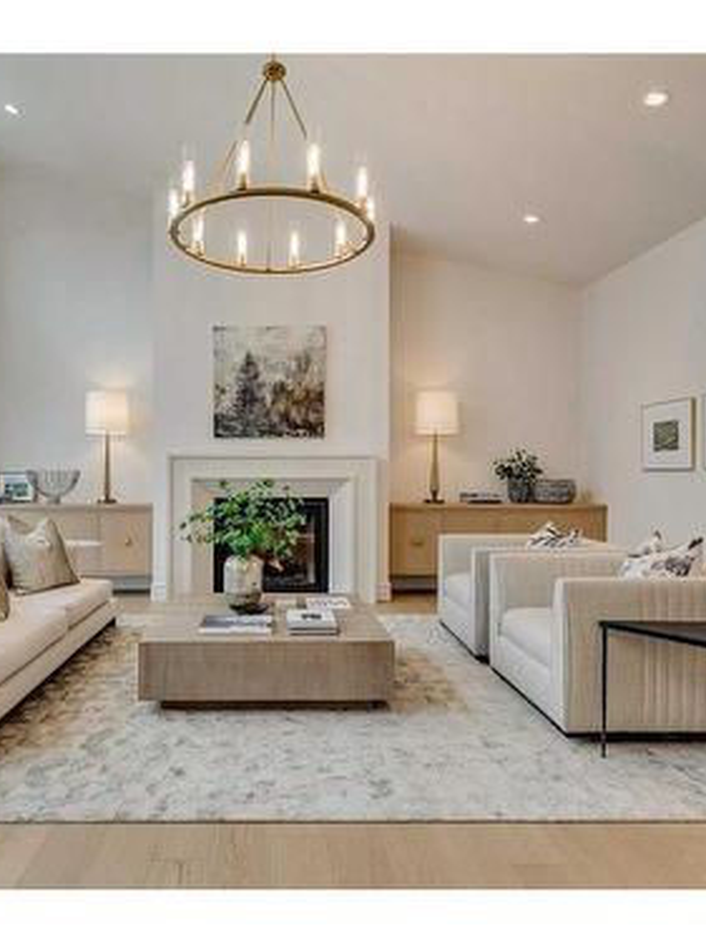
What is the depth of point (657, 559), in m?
2.99
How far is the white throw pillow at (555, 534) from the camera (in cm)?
425.2
